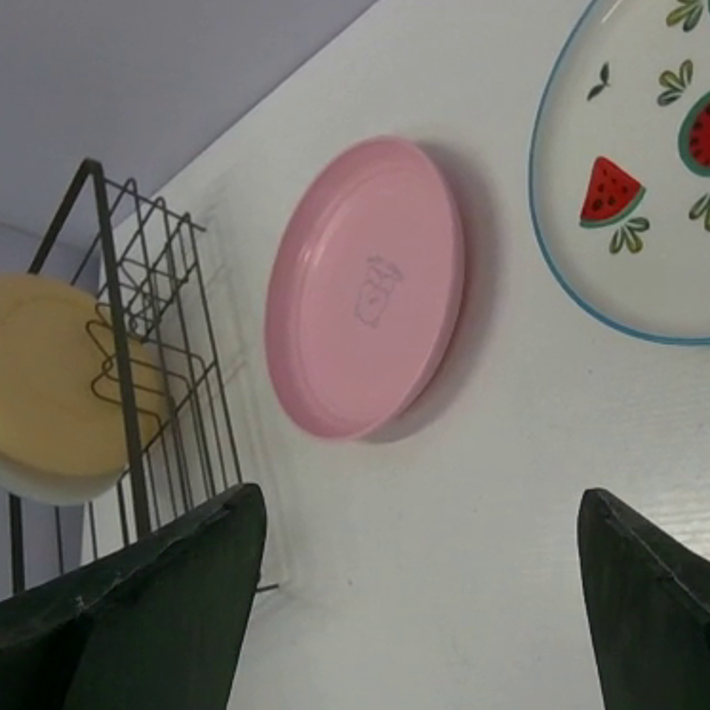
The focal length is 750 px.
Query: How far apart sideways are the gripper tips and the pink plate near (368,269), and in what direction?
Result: 49 millimetres left
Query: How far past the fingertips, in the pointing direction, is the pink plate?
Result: approx. 314 millimetres
